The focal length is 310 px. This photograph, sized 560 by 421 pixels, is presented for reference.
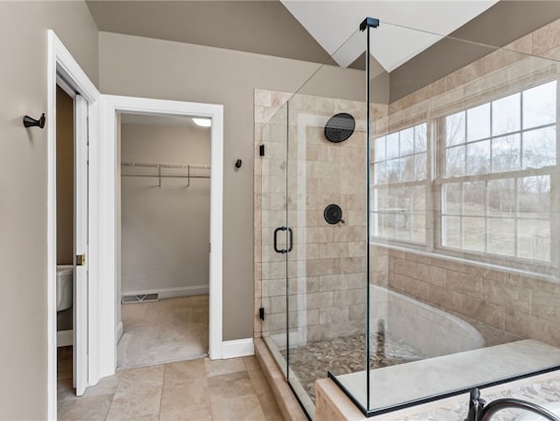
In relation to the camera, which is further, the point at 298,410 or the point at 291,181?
the point at 291,181

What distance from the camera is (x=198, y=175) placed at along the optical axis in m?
4.33

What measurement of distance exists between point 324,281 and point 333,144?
100cm

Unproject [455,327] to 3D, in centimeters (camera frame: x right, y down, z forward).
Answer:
(119, 79, 208)

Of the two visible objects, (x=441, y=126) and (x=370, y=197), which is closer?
(x=370, y=197)

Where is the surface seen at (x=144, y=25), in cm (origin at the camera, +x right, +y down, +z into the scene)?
(-99, -135, 223)

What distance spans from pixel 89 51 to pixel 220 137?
1027 millimetres

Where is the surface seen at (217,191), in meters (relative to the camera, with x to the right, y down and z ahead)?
(-0.50, -0.15, 2.48)

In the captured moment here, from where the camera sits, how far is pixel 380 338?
197cm

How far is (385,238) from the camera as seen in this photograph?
7.63 feet

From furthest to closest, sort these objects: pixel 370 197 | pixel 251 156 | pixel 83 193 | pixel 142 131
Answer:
pixel 142 131, pixel 251 156, pixel 83 193, pixel 370 197

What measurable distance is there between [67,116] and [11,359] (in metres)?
2.38

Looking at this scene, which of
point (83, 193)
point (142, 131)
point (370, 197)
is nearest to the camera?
point (370, 197)

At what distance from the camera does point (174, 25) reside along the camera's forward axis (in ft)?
7.41

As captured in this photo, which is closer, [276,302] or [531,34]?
[531,34]

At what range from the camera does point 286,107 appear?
238cm

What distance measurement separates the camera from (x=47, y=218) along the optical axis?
4.70 ft

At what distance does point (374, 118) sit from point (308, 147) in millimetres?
539

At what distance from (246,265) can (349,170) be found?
1198 mm

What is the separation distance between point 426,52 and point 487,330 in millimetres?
1881

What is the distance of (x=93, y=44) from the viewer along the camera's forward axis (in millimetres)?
2122

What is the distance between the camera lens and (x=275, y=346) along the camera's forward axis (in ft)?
7.72

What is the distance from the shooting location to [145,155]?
409 cm
